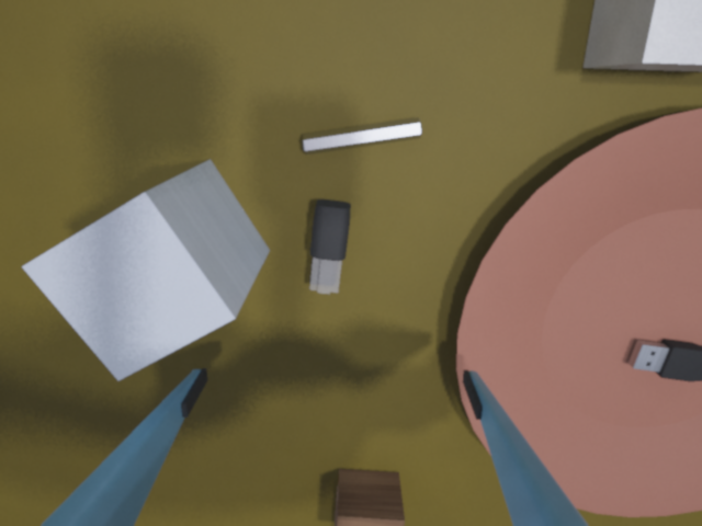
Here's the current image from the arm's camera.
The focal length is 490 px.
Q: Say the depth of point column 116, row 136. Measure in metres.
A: 0.188
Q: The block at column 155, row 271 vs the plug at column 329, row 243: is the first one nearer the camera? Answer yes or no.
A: yes
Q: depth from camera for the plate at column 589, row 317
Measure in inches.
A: 8.3
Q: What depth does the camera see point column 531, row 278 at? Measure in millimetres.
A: 197
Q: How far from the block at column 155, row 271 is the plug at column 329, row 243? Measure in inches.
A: 2.7
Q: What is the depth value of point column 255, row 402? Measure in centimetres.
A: 23.0
